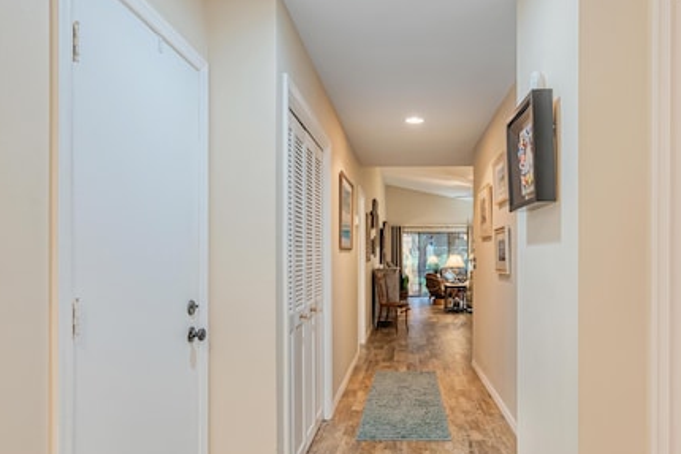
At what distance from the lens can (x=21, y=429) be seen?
1208mm

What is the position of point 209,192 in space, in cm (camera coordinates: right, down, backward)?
(-55, -14, -222)

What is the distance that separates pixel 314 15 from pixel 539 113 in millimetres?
1330

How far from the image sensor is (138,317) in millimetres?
1699

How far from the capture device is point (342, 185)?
4523 millimetres

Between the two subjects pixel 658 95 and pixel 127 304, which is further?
pixel 127 304

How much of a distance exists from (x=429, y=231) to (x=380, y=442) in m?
9.81

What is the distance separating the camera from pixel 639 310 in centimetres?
136

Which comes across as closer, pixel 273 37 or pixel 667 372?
pixel 667 372

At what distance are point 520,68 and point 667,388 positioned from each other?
1.45 meters

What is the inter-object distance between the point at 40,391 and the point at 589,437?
1.49m

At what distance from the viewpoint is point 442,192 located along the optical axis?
11687 millimetres

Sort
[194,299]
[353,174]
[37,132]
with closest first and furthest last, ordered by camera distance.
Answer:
[37,132] → [194,299] → [353,174]

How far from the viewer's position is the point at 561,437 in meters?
1.51

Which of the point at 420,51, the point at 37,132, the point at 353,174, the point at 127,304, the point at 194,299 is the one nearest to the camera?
the point at 37,132

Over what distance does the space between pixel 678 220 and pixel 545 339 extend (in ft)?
2.03

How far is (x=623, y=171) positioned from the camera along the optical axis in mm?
1385

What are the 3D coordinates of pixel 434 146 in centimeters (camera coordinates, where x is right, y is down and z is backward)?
(104, -87, -527)

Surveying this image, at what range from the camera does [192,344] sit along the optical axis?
207cm

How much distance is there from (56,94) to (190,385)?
1.20 metres

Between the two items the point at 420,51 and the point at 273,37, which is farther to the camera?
the point at 420,51

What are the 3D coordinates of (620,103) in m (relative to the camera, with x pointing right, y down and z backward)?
(0.84, -0.37, -1.40)

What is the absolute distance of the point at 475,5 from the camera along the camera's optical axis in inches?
90.5
